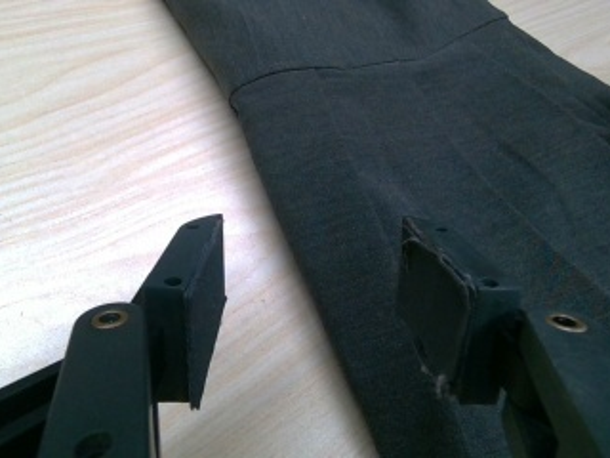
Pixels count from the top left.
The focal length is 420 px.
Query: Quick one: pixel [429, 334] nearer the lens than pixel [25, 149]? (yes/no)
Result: Yes.
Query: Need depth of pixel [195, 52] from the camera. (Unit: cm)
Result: 22.9 centimetres.
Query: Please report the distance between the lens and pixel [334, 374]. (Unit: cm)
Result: 14.9 centimetres.
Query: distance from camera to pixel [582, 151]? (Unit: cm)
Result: 22.9 centimetres.
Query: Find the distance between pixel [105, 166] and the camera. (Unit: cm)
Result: 17.3 centimetres.
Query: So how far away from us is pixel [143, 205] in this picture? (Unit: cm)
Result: 16.7 centimetres.
